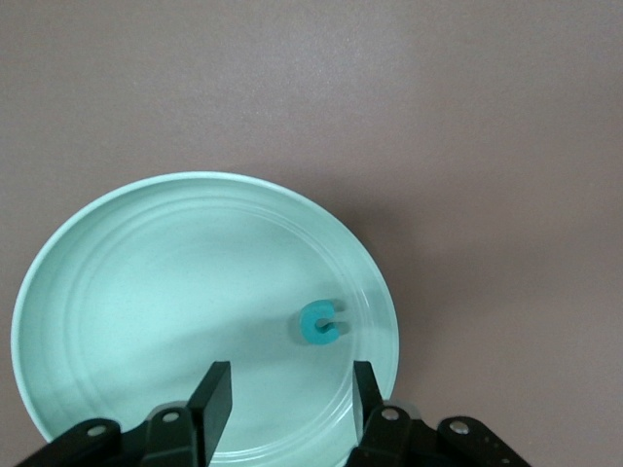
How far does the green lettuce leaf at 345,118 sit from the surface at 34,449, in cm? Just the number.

No green lettuce leaf in this image.

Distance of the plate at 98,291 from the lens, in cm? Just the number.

20.6

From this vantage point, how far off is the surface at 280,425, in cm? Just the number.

23.2

